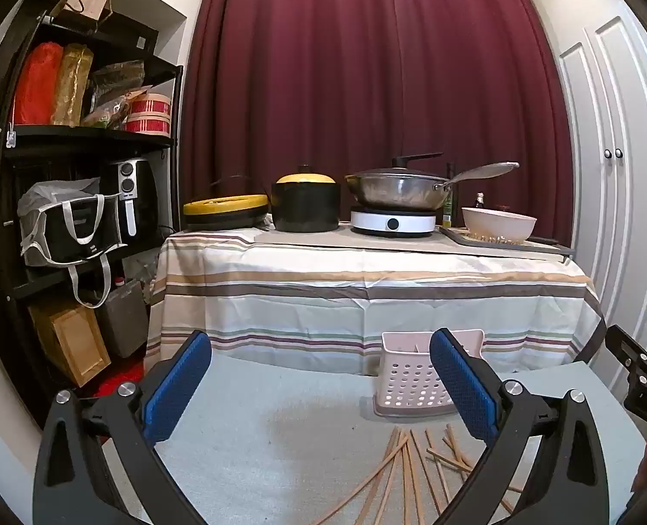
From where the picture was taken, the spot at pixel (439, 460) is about 0.283 meters away.
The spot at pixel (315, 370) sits 0.637 meters from the camera.
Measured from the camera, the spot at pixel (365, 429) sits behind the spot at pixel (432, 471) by 0.098 meters.
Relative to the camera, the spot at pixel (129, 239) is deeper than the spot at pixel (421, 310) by 0.136 meters.
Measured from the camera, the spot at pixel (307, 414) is 0.404 meters away.
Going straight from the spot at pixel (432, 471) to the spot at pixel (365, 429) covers 0.135 meters.
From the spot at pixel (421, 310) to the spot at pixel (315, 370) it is 0.302 meters.
